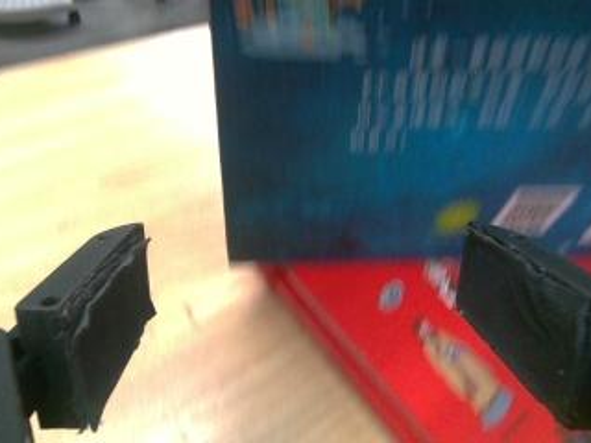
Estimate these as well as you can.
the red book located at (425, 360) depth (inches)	6.7
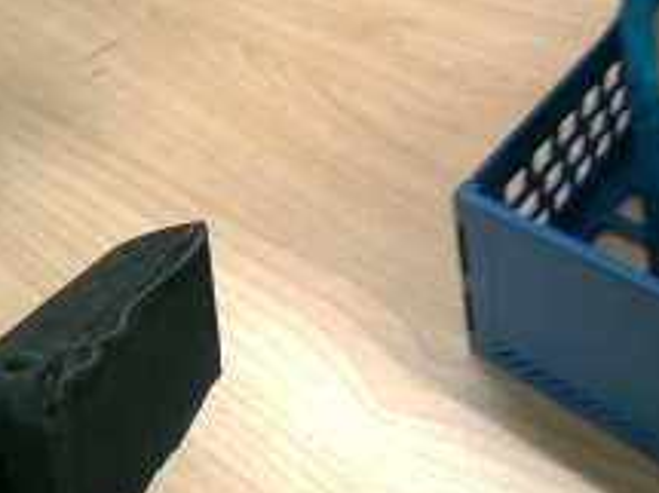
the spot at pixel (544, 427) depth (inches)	9.0
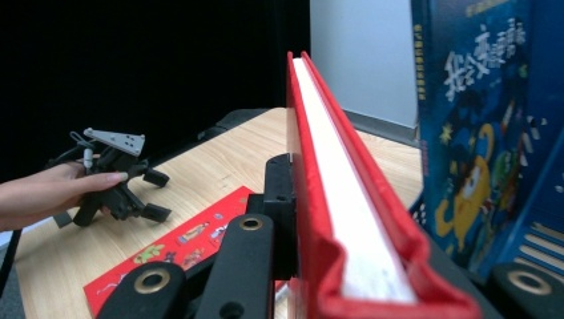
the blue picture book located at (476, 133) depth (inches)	9.9
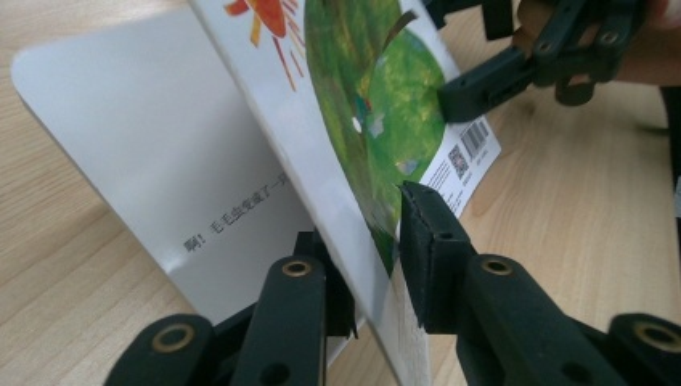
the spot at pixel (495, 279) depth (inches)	2.6
